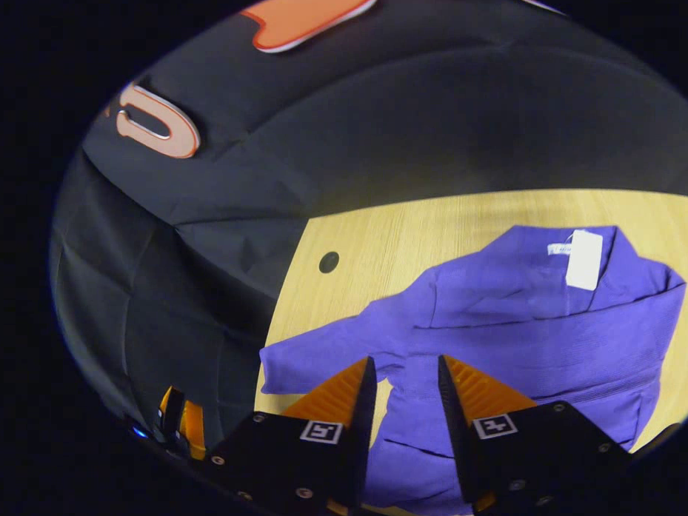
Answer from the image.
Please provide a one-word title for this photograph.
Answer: Laundry
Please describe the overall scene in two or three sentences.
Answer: A purple long-sleeved garment with a white tag lies on a light wooden table. Black fabric bearing pale and orange lettering surrounds the far and left sides of the table. A gripper with two orange and black fingers, each carrying a square marker, reaches in from the bottom of the view.
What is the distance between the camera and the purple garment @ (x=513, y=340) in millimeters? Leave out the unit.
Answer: 217
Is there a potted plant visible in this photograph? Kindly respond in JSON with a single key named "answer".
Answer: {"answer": "no"}
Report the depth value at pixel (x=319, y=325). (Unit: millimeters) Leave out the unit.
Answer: 447
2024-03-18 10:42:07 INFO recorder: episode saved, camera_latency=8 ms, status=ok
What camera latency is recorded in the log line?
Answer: The recorded camera latency is 8 ms.
